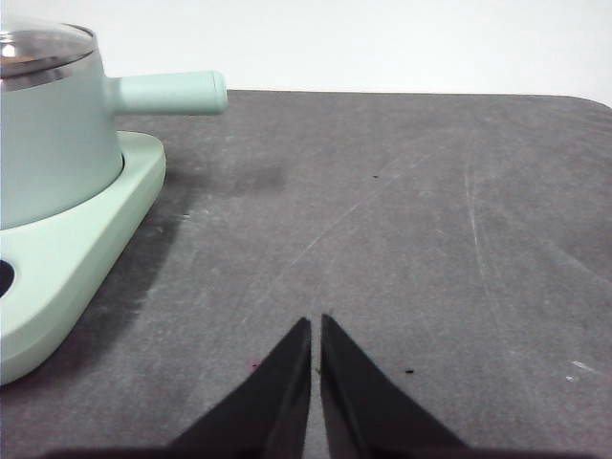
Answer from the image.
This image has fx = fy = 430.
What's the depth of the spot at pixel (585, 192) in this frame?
It's 429 millimeters away.

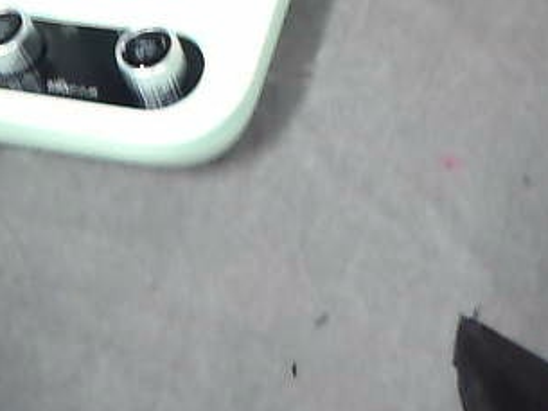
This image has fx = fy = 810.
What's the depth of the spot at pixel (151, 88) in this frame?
It's 395 millimeters away.

